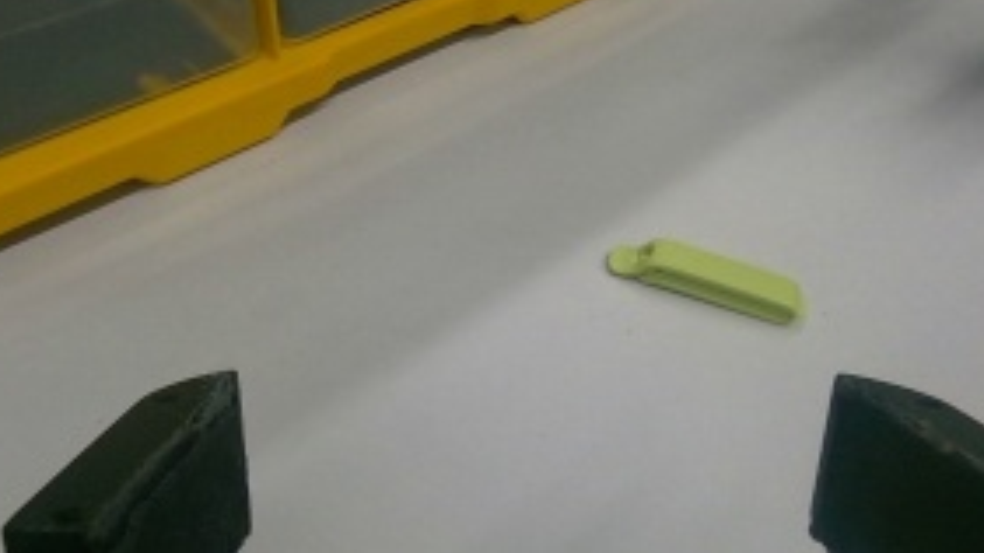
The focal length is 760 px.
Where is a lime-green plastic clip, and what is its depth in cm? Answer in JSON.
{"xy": [674, 267], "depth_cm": 25.7}
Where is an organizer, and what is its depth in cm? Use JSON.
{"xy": [15, 78], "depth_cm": 23.3}
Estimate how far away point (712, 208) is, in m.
0.296
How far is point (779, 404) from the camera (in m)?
0.243
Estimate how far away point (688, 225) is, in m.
0.288
